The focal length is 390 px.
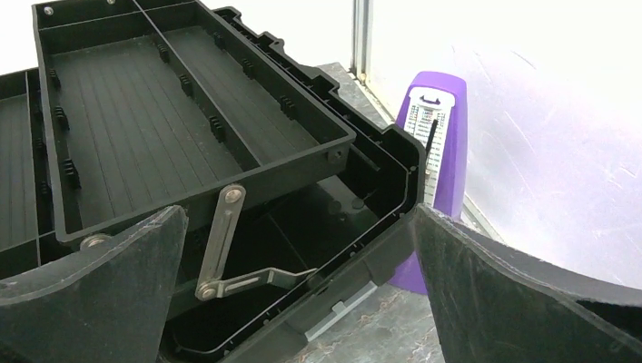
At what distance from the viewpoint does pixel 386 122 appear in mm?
600

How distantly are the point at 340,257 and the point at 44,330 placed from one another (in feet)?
0.650

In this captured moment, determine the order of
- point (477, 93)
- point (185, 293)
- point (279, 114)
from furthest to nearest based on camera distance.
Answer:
1. point (477, 93)
2. point (279, 114)
3. point (185, 293)

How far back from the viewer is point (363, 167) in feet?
1.054

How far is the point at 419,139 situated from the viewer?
0.313m

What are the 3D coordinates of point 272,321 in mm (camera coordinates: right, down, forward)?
(-30, 85, 240)

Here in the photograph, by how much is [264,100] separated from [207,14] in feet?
0.492

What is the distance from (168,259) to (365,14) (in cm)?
64.9

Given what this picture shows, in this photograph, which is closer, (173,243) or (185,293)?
(173,243)

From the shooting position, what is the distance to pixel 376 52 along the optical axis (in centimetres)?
69.2

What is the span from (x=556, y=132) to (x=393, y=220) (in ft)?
0.685

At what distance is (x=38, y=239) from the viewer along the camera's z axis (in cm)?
24.2

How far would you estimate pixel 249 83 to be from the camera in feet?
1.025

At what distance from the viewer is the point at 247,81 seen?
316mm

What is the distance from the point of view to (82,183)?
221mm

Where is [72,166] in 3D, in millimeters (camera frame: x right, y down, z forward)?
(-145, -9, 221)

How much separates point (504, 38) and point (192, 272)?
0.372 meters

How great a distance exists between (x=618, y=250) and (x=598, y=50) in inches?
6.57

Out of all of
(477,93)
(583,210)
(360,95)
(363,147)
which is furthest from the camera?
(360,95)

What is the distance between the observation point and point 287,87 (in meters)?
0.278

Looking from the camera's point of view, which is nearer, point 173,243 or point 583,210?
point 173,243

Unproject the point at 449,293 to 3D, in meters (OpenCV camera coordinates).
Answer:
(0.037, 0.033, 0.118)

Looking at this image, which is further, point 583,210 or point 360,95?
point 360,95
